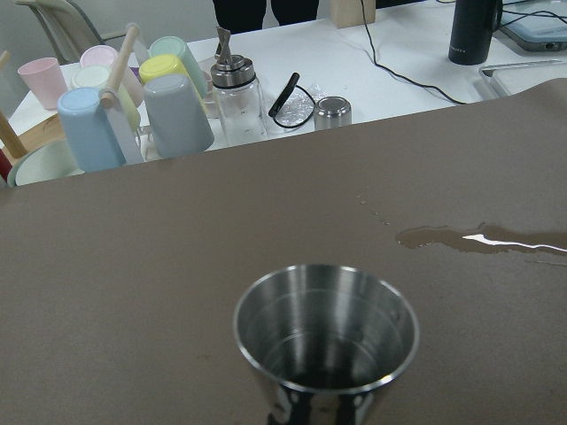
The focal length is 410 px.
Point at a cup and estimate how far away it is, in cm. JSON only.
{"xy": [328, 334], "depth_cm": 21.9}
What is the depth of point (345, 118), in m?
0.608
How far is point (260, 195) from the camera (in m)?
0.397
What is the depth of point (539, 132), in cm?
41.8
